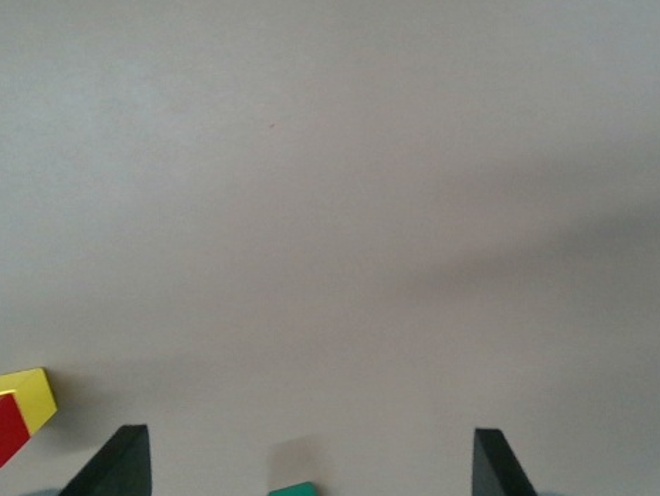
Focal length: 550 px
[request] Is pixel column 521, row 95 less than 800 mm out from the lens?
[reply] yes
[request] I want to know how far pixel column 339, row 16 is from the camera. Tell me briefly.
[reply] The distance from the camera to pixel column 339, row 16 is 477 mm.
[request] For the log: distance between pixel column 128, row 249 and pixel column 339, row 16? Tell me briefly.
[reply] distance from pixel column 128, row 249 to pixel column 339, row 16 is roughly 292 mm
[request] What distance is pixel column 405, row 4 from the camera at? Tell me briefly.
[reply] From the viewpoint of this photo, pixel column 405, row 4 is 473 mm away.
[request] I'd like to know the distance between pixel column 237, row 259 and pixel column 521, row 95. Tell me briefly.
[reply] Pixel column 521, row 95 lies at a distance from pixel column 237, row 259 of about 303 mm.
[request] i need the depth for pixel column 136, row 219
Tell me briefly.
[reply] From the lens, pixel column 136, row 219 is about 527 mm away.
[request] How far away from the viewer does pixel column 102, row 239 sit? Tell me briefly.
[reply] The estimated depth of pixel column 102, row 239 from the camera is 532 mm.
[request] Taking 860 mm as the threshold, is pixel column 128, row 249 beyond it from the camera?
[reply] no
